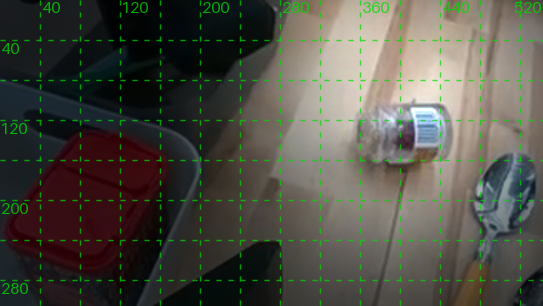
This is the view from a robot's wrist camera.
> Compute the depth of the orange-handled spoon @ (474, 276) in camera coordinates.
About 360 mm
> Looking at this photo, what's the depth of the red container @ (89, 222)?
About 269 mm
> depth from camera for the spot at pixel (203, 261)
About 359 mm
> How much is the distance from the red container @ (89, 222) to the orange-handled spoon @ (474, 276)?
About 224 mm
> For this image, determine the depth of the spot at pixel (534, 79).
About 497 mm
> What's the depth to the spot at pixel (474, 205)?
About 405 mm
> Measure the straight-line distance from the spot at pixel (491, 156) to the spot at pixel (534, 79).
About 110 mm
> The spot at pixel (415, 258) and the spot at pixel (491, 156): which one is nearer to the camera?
The spot at pixel (415, 258)
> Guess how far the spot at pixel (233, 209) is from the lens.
About 383 mm
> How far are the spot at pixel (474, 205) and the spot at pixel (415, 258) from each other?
About 65 mm
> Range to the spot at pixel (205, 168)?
About 401 mm
